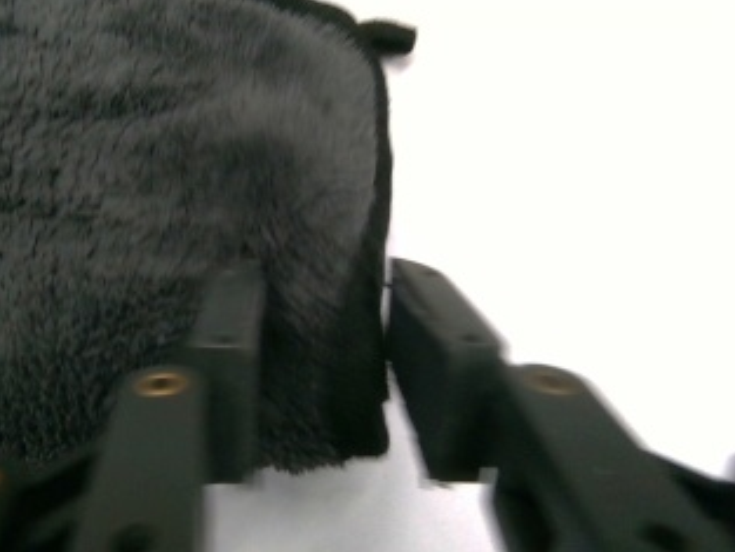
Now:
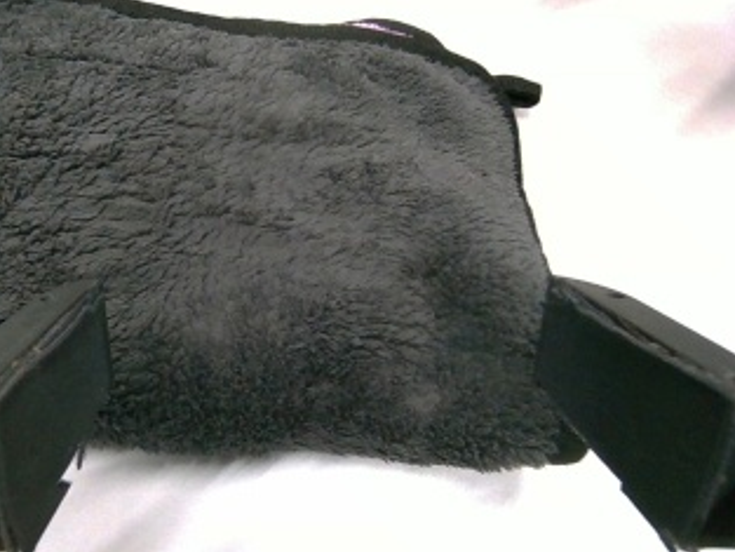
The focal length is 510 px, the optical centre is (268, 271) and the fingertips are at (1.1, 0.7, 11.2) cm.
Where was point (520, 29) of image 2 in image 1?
out of view
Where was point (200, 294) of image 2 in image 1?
out of view
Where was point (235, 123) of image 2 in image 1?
[42, 99]
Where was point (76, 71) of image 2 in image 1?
out of view
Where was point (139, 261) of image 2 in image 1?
out of view
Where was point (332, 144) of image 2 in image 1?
[152, 114]
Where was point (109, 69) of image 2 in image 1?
out of view
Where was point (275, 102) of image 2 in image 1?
[91, 70]
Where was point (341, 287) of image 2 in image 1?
[145, 279]
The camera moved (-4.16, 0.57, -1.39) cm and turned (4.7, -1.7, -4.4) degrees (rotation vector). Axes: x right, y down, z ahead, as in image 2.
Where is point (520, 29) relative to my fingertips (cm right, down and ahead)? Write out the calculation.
Same point in image 1: out of view, so can't triangulate
Depth ≈ 22.4 cm
Right of the camera ≈ 11.2 cm
Down from the camera ≈ -10.8 cm
Offset = (right, down, depth) - fingertips = (11.2, -10.8, 22.4) - (1.1, 0.7, 11.2) = (10.1, -11.5, 11.2) cm
Is that point where the fingertips would close? no
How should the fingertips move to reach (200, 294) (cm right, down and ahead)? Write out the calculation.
Same point in image 1: out of view, so can't triangulate
Depth ≈ 13.0 cm
Right of the camera = (x - centre x) × depth / focal length = (200 - 268) × 13.0 / 510 = -1.7 cm
Down from the camera = (y - centre y) × depth / focal length = (294 - 271) × 13.0 / 510 = 0.6 cm
Offset = (right, down, depth) - fingertips = (-1.7, 0.6, 13.0) - (1.1, 0.7, 11.2) = (-2.8, -0.1, 1.8) cm
Is that point where the fingertips would close? no
